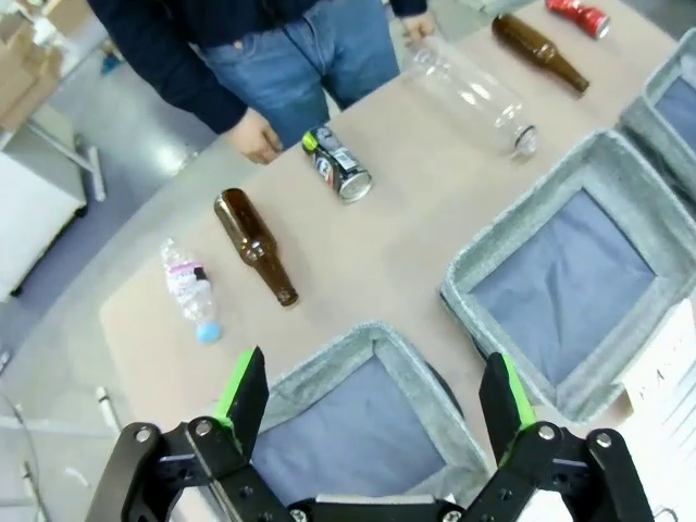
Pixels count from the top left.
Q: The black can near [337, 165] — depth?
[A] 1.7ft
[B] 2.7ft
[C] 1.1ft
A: A
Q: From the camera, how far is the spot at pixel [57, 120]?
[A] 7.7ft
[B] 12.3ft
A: A
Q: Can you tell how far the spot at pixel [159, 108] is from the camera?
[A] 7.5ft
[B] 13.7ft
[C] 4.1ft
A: A
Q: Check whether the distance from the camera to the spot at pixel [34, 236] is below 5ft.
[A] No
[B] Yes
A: A
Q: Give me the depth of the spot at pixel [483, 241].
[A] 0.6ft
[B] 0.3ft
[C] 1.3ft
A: C
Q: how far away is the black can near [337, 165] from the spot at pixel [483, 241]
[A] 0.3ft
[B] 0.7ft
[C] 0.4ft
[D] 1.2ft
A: B
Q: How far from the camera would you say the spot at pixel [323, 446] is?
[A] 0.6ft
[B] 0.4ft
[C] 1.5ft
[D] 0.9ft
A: C
